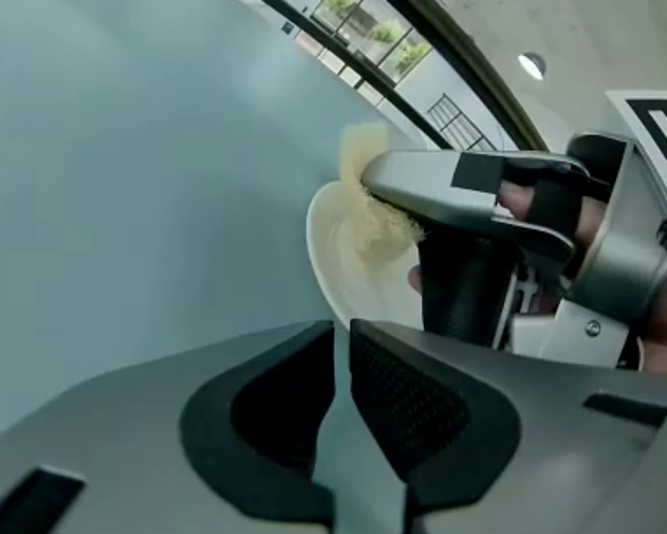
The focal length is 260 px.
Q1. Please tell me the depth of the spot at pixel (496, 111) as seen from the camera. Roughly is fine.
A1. 58 cm.

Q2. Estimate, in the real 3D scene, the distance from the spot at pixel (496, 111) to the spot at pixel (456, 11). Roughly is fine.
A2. 628 cm.

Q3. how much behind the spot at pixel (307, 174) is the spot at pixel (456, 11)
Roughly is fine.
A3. 343 cm.

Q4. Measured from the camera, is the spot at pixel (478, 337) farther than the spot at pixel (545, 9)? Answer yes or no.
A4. No.

